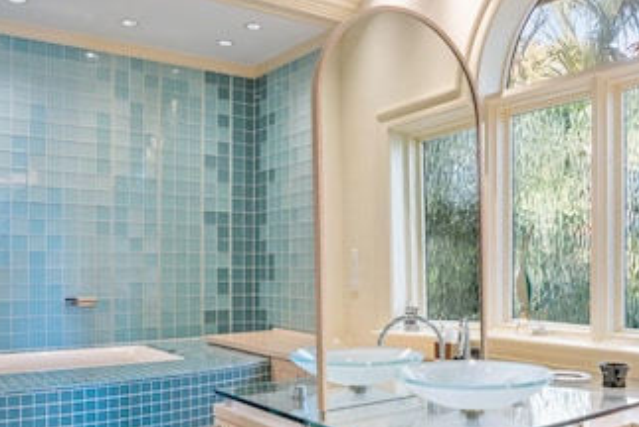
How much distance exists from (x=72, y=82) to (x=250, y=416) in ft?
10.1

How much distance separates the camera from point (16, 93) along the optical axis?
14.1 feet

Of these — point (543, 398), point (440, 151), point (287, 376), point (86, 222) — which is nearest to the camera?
point (543, 398)

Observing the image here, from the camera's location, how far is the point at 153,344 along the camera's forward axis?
14.7 ft

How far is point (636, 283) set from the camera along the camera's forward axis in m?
2.78

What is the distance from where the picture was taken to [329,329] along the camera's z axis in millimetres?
2073

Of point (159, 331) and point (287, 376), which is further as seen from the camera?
point (159, 331)

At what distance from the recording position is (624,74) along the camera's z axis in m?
2.81

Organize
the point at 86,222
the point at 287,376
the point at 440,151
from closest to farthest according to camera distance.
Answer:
the point at 440,151 < the point at 287,376 < the point at 86,222

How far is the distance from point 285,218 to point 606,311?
2465mm

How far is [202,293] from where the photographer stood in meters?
4.87

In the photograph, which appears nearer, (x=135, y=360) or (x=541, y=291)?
(x=541, y=291)

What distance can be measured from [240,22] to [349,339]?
8.36 feet

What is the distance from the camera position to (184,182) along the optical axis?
4.86m

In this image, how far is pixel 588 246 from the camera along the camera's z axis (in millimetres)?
2960

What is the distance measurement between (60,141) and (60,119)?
14 cm

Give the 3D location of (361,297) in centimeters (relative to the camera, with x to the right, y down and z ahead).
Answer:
(16, 31, 252)

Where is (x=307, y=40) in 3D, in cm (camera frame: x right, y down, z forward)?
(-7, -111, 453)

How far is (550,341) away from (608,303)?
0.94ft

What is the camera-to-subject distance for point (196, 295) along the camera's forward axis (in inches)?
191

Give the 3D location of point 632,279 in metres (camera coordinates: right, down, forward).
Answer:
(1.31, 0.28, 2.79)

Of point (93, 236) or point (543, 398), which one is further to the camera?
point (93, 236)

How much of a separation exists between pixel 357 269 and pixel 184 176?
8.75 ft
